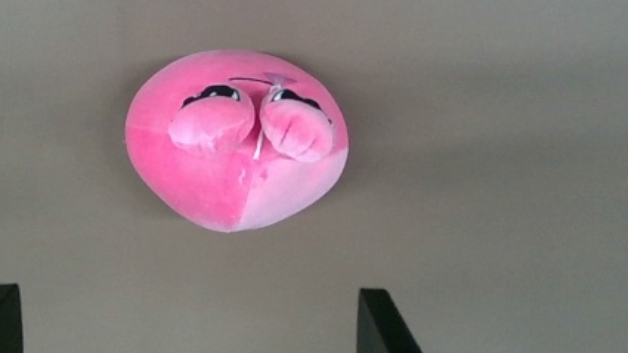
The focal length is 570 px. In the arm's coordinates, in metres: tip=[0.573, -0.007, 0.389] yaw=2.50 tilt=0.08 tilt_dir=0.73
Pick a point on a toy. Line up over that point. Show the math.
Toy: at (240, 138)
Going straight down, the gripper lands at: (218, 129)
Error right in the picture ≈ 0.013 m
Error up in the picture ≈ -0.009 m
Picture right, in the arm's axes = (cos(yaw), sin(yaw)) = (cos(2.50), sin(2.50)) = (-0.801, 0.598)
Picture up, in the arm's axes = (-sin(yaw), cos(yaw)) = (-0.598, -0.801)
Move = error right × picture right + error up × picture up = 0.013 × (-0.801, 0.598) + (-0.009) × (-0.598, -0.801) = (-0.005, 0.015) m
New position = tip + move = (0.573, -0.007) + (-0.005, 0.015) = (0.568, 0.008) m
Length of the move = √((-0.005)² + 0.015²) = 0.016 m
Lined up before moving (within 0.02 m)? 0.016 < 0.02, so yes
